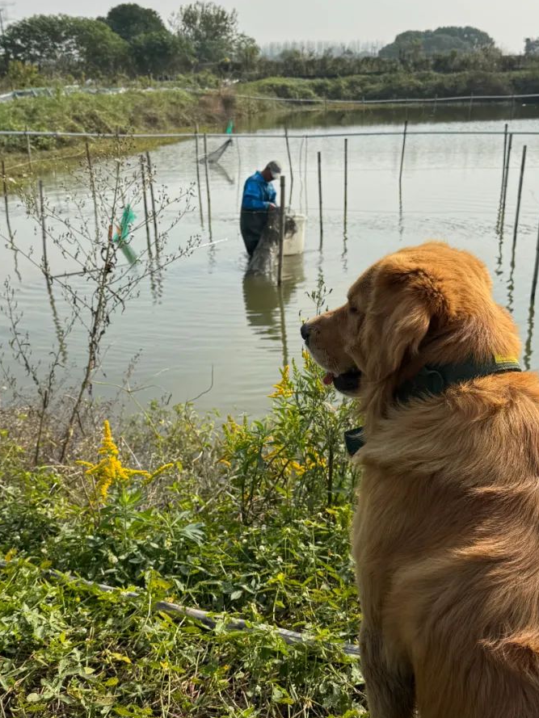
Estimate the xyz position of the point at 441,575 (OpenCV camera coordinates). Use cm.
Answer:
(44, 55, 167)

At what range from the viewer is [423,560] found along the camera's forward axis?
1773 mm

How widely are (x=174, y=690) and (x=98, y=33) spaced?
7869 cm

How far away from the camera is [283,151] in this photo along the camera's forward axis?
3585 centimetres

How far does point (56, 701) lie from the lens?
2.75 metres

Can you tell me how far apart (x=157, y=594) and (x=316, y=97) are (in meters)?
60.3

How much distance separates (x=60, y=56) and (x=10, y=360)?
232ft

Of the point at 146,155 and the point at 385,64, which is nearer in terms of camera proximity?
the point at 146,155

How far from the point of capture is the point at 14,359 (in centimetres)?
1149

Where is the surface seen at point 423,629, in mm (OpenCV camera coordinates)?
(388, 680, 1658)

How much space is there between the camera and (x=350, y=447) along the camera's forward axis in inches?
94.9

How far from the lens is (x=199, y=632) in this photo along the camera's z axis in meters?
3.03

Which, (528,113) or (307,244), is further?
(528,113)

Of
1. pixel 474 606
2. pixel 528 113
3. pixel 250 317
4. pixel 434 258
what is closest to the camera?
pixel 474 606

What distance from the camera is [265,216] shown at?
16874 millimetres

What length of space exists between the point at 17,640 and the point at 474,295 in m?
2.44

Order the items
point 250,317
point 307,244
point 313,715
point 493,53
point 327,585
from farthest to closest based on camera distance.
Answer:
point 493,53, point 307,244, point 250,317, point 327,585, point 313,715

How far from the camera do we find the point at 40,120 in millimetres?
37318

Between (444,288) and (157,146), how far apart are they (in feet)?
128

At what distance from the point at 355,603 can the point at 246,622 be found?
583mm

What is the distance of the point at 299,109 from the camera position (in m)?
57.0

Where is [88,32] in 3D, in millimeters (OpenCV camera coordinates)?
(-18432, -33246, 71871)

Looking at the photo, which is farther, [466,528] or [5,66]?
[5,66]
